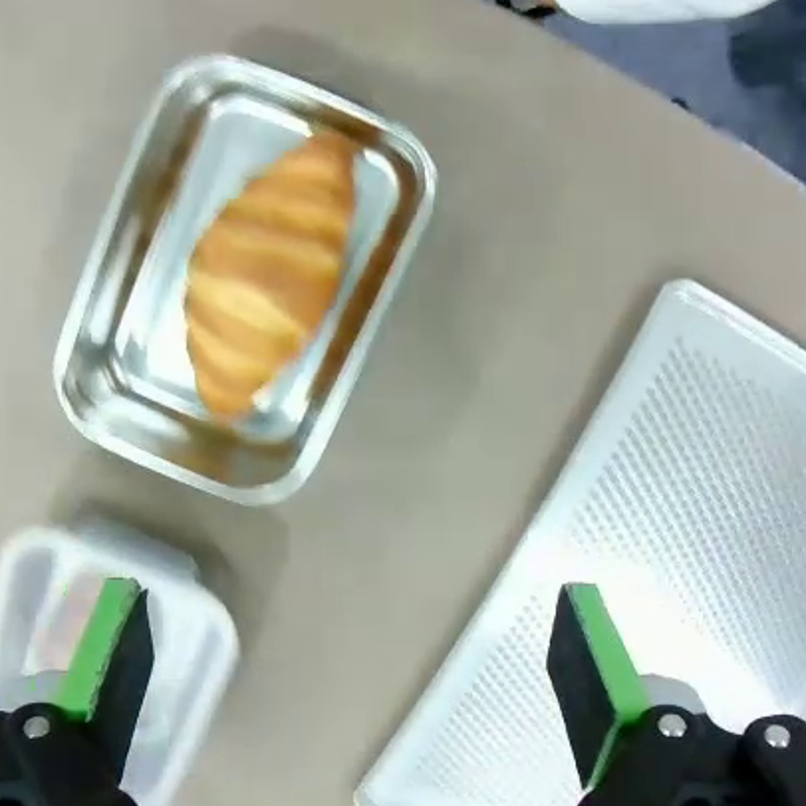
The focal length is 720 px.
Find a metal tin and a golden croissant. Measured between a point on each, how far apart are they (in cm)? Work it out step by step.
Metal tin: at (227, 114), depth ≈ 33.1 cm
Golden croissant: at (267, 263), depth ≈ 30.9 cm
Gap across the image ≈ 8.3 cm
Depth gap = 33.1 - 30.9 = 2.2 cm
Distance = √(gap across the image² + depth gap²) = √(8.3² + 2.2²) = 8.6 cm
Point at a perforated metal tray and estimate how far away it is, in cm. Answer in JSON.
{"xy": [753, 511], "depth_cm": 39.4}
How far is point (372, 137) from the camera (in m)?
0.315
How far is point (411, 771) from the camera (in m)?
0.450
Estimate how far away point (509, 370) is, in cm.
37.2
